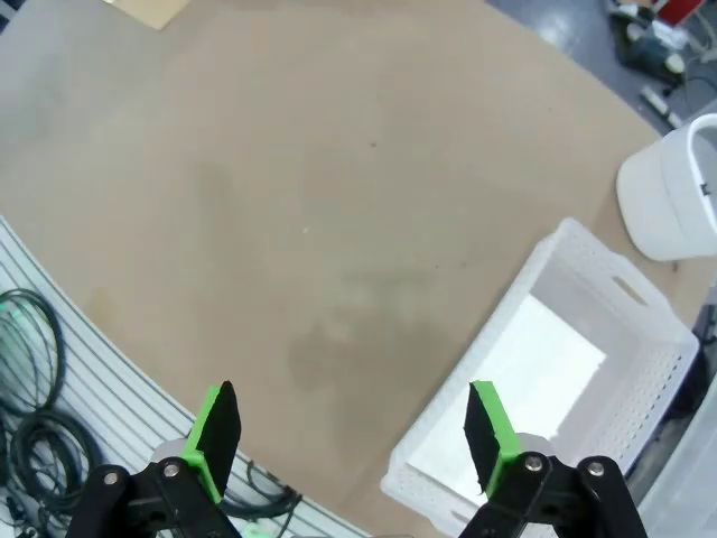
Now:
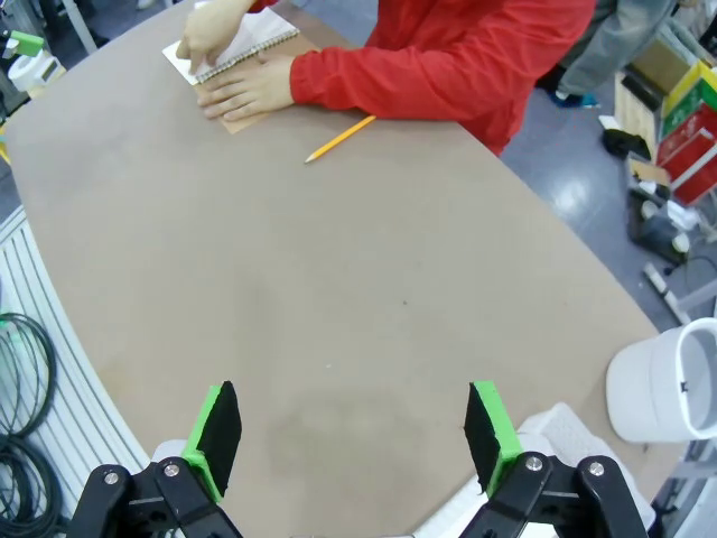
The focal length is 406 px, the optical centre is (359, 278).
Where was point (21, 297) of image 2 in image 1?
[11, 274]
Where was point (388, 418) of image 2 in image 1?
[381, 271]
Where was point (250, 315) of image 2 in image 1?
[212, 200]
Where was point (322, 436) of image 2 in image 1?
[315, 307]
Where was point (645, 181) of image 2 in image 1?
[625, 4]
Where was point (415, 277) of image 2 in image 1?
[378, 114]
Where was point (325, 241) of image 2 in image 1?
[273, 102]
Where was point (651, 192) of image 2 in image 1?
[633, 14]
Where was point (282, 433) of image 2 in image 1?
[274, 313]
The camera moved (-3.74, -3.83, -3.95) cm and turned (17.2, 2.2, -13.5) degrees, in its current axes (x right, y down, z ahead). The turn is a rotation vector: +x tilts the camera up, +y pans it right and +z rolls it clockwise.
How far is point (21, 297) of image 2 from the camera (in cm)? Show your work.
Same point in image 1: (11, 274)
Lens distortion: too large to triangulate
Depth ≈ 57.4 cm
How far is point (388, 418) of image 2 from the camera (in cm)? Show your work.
Same point in image 1: (381, 271)
Lens distortion: small
With the camera's turn undone = (381, 271) rotated by (-17.2, -2.2, 13.5) degrees = (352, 399)
Parallax in x = 352 - 388 = -36 px
Pixels from centre = 352 - 359 = -7 px
Depth = (focal length * move right - pixels from centre * move ahead) / parallax = (406 * (-3.74) - (-7) * (-3.95)) / (-36) = (-1518.44 - 27.65) / (-36) = -1546.09 / (-36) = 42.9 cm
